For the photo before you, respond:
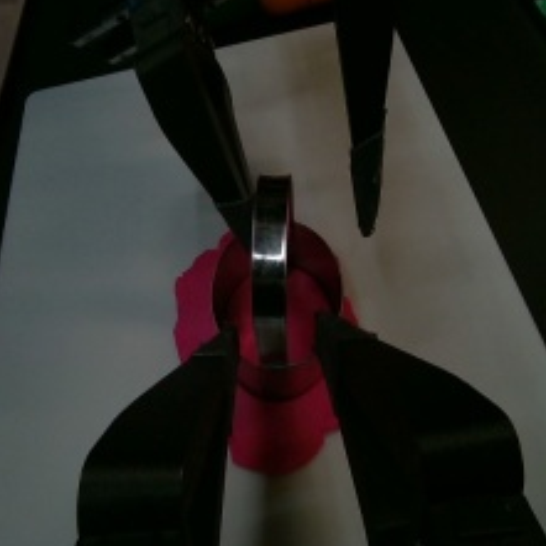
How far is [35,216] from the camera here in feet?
0.744

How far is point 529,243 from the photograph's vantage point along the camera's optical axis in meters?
0.207

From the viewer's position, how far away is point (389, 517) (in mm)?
102

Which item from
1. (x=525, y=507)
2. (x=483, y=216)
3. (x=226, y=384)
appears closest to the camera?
(x=525, y=507)

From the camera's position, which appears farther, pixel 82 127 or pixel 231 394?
pixel 82 127

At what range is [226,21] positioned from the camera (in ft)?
0.962

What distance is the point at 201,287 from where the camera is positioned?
0.192m

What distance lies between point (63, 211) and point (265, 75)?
0.146 m

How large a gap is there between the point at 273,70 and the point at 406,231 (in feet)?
0.418

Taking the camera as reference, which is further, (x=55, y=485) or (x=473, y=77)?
(x=473, y=77)

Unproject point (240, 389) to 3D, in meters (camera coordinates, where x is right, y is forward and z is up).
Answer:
(-0.014, 0.168, -0.038)

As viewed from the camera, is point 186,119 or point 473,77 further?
point 473,77

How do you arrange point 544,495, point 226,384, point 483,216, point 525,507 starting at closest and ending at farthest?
point 525,507, point 226,384, point 544,495, point 483,216

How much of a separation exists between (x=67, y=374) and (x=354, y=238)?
0.156 metres

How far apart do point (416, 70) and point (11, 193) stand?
0.881 ft

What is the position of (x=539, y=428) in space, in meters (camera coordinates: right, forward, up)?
(0.119, 0.168, -0.052)

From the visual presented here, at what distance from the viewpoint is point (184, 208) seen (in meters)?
0.224

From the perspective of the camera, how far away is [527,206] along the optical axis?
216 mm

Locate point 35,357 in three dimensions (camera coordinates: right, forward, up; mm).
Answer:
(-119, 191, -32)

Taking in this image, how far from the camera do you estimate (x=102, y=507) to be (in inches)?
2.71

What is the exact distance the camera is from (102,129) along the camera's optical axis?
253 mm

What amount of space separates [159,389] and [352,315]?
0.116m

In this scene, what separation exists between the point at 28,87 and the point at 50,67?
0.019 m
